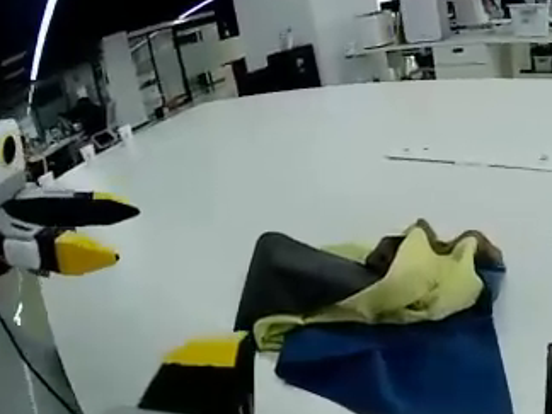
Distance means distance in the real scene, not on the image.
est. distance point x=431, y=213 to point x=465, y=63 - 209.4 centimetres
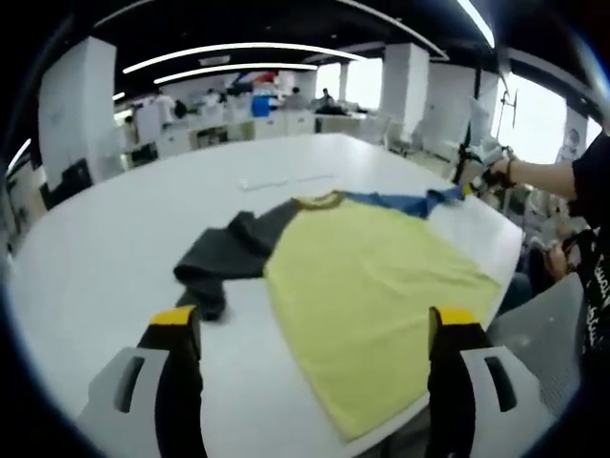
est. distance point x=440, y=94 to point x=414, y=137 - 157.1 centimetres
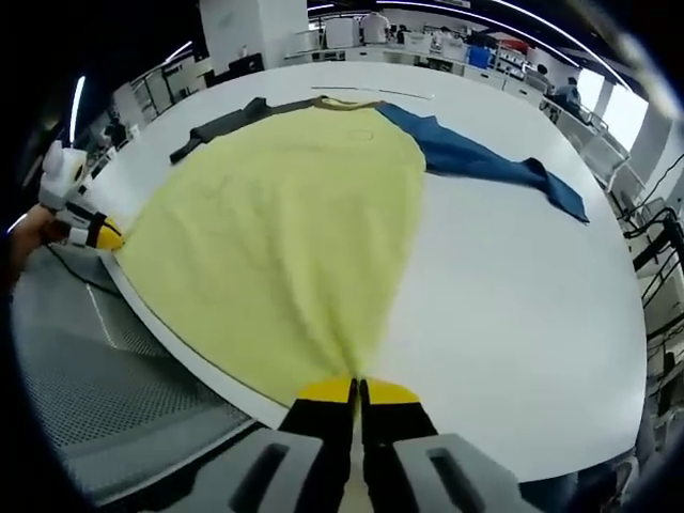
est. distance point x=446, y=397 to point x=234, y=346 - 13.9 centimetres
